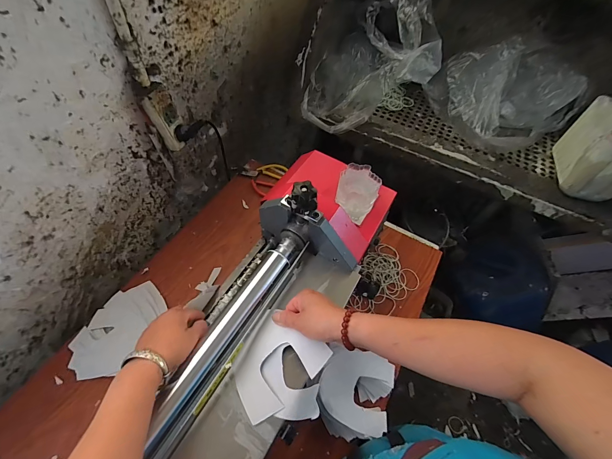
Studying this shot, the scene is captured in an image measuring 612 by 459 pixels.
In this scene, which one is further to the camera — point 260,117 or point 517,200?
point 260,117

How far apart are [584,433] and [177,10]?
2.808ft

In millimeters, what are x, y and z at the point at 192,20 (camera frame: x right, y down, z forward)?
(-245, -454, 642)

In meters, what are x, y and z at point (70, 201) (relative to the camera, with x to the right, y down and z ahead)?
(-0.459, -0.054, 0.577)

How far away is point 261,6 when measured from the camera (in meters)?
0.82

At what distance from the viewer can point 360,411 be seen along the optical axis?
54.7cm

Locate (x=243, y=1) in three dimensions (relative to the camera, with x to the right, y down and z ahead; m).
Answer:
(-0.160, -0.580, 0.753)

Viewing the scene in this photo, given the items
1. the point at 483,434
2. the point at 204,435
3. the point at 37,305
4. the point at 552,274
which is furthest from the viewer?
the point at 483,434

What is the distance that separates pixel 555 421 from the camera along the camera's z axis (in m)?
0.26

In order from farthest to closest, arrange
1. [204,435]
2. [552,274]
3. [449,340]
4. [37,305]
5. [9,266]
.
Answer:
[552,274] → [37,305] → [9,266] → [204,435] → [449,340]

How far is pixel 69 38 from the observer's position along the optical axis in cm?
45.6

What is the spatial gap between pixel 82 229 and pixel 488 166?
101.9 centimetres

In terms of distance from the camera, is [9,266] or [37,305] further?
[37,305]

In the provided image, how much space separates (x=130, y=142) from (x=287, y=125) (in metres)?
0.82

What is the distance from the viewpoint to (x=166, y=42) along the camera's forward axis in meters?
0.61

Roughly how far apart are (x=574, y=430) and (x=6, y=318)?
33.77 inches

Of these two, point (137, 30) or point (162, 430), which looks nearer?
point (162, 430)

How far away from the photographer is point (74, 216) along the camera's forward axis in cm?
59.9

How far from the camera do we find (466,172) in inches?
31.41

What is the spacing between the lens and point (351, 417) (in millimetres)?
539

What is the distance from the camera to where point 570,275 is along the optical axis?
1365mm

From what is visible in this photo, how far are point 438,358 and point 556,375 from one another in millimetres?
103

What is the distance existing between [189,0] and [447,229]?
1.12 meters
